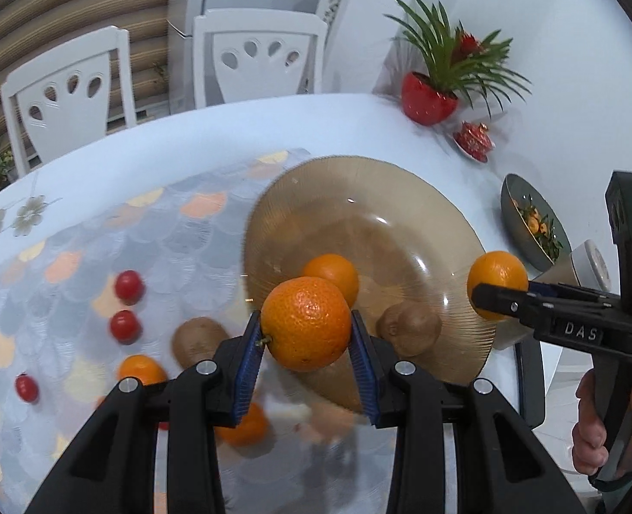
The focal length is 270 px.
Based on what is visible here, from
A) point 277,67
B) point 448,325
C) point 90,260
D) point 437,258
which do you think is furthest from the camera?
point 277,67

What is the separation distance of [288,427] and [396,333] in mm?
128

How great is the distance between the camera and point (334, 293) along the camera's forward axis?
112 mm

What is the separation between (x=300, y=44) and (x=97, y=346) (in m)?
0.779

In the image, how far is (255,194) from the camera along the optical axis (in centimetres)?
31.2

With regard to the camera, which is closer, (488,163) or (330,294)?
(330,294)

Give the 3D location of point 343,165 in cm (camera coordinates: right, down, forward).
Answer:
(3.1, -10.3, 28.8)

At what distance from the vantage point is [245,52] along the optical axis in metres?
0.501

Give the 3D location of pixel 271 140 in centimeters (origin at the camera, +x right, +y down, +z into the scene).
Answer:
(-7.0, -18.8, 39.7)

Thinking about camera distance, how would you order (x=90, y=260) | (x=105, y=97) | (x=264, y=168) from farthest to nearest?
(x=105, y=97) > (x=264, y=168) > (x=90, y=260)

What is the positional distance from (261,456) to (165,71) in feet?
5.659

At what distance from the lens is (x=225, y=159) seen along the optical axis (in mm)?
350

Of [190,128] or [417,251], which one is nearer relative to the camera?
[417,251]

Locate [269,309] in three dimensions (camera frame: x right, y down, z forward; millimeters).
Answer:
(-19, 21, 106)

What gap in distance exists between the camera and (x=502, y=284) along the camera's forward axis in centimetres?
15.4

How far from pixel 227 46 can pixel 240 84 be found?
113mm

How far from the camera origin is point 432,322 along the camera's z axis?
0.743 feet

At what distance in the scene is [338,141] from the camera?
44.1 cm

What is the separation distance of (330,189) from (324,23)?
60.9 cm

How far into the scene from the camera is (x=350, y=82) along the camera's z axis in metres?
0.647

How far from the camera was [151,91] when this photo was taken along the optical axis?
1120 mm

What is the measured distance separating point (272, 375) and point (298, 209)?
0.559 feet

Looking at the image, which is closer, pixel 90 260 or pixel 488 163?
pixel 90 260
